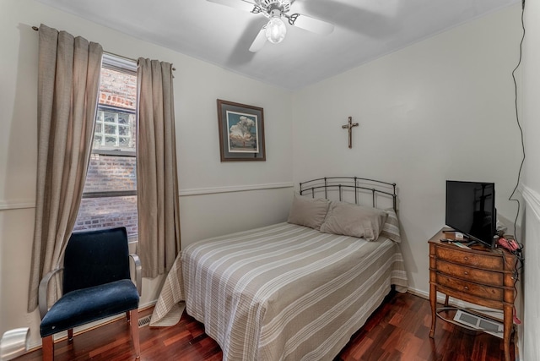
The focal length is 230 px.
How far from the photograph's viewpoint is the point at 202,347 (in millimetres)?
1746

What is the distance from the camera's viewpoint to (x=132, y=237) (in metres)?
2.21

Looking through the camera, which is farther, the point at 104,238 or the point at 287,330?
the point at 104,238

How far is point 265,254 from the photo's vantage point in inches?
74.9

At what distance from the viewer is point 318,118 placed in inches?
128

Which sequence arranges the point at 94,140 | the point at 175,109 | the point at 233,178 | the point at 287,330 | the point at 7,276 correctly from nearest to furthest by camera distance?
1. the point at 287,330
2. the point at 7,276
3. the point at 94,140
4. the point at 175,109
5. the point at 233,178

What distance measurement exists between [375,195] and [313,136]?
3.91 feet

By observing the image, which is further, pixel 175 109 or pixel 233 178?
pixel 233 178

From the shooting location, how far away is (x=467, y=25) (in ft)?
6.67

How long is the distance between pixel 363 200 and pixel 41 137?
3.09 m

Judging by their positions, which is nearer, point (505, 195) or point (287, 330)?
point (287, 330)

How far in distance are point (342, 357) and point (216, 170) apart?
2102mm

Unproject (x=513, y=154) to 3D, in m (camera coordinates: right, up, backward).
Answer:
(1.96, 0.21, -1.85)

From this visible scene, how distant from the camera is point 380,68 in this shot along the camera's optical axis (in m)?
2.61

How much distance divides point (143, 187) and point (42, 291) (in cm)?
97

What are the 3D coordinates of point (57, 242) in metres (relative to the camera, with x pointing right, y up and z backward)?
(-1.59, -0.46, -1.73)

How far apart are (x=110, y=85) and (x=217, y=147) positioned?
1145 mm

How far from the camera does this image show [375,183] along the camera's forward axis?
2723 mm

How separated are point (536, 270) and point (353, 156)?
6.55ft

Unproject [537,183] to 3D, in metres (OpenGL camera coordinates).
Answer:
(1.16, -0.01, -0.99)

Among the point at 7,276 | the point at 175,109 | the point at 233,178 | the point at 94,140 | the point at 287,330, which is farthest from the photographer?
the point at 233,178

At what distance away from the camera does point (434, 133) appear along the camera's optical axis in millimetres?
2262

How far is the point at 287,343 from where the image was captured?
1340 millimetres
